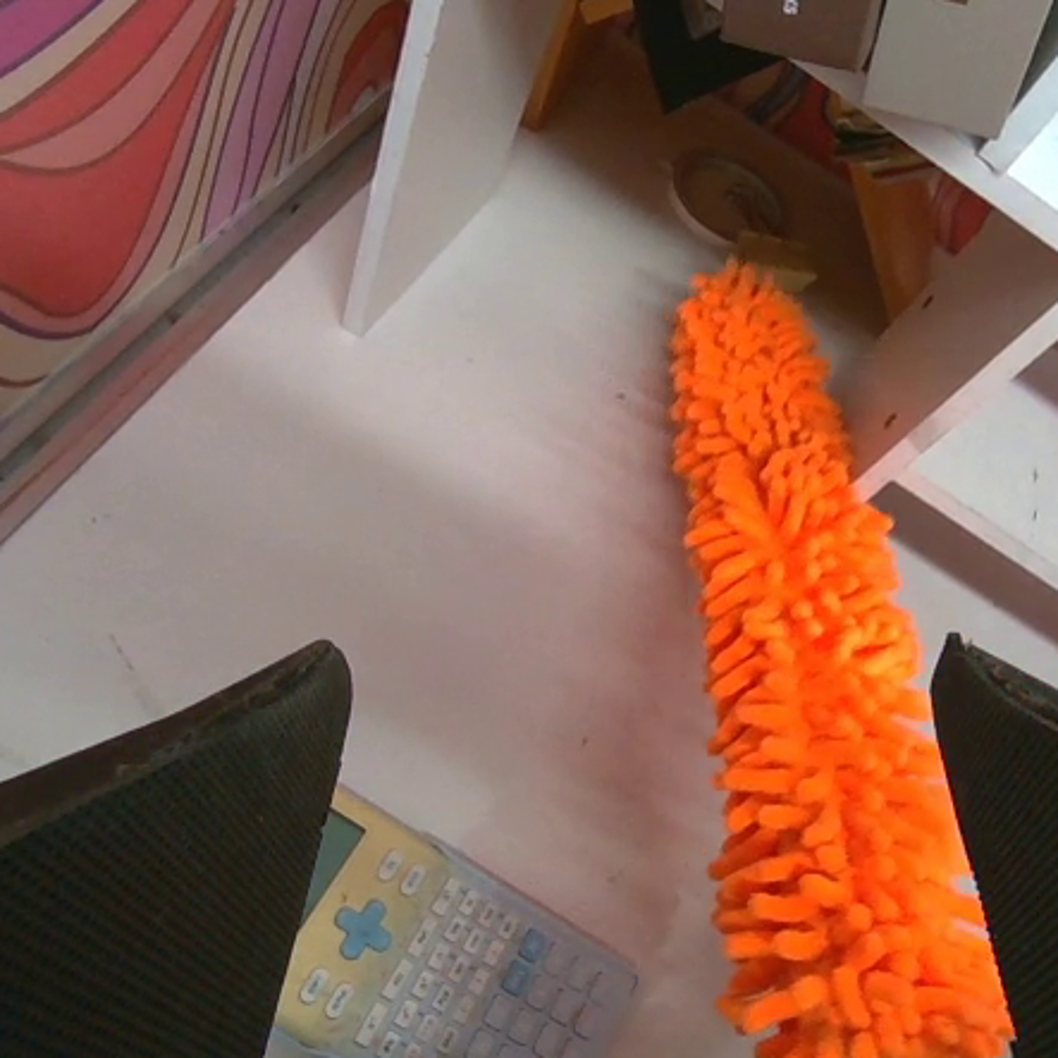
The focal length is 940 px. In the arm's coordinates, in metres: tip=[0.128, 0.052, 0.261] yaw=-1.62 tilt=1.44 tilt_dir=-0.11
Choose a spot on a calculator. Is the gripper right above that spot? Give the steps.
Calculator: pixel (440, 985)
Going straight down, the gripper lands at: (373, 915)
Error right in the picture ≈ 0.026 m
Error up in the picture ≈ -0.023 m
Picture right, in the arm's axes = (cos(yaw), sin(yaw)) = (cos(-1.62), sin(-1.62)) = (-0.049, -0.999)
Picture up, in the arm's axes = (-sin(yaw), cos(yaw)) = (0.999, -0.049)
Move = error right * picture right + error up * picture up = 0.026 * (-0.049, -0.999) + (-0.023) * (0.999, -0.049) = (-0.024, -0.025) m
Target = tip + move = (0.128, 0.052) + (-0.024, -0.025) = (0.104, 0.027) m
Length of the move = sqrt((-0.024)^2 + (-0.025)^2) = 0.035 m
Lined up (within 0.02 m)? 0.035 >= 0.02, so no
